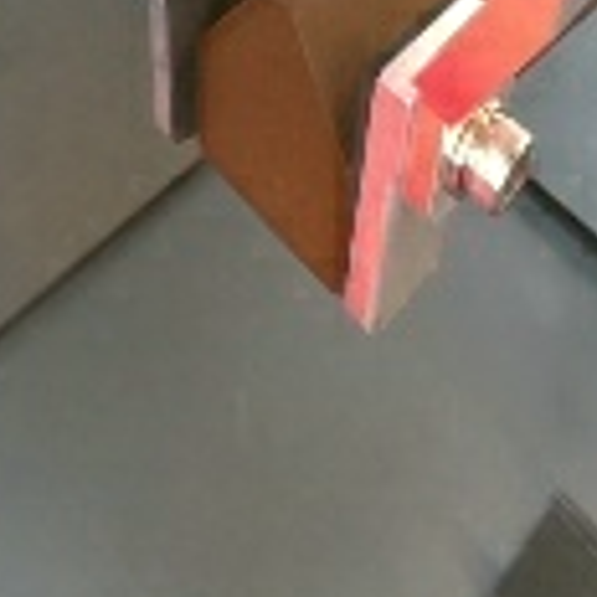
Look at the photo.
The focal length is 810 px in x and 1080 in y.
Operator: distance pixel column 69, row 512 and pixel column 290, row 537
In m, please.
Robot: 0.091 m or so.
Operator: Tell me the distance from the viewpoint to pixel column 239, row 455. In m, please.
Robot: 0.342 m or so.
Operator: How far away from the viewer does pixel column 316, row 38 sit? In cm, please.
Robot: Maybe 12.9 cm.
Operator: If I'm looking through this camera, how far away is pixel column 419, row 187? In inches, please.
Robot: Approximately 4.5 in.
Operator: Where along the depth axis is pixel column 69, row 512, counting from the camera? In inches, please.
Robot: About 12.6 in.
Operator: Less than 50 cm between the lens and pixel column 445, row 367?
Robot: yes
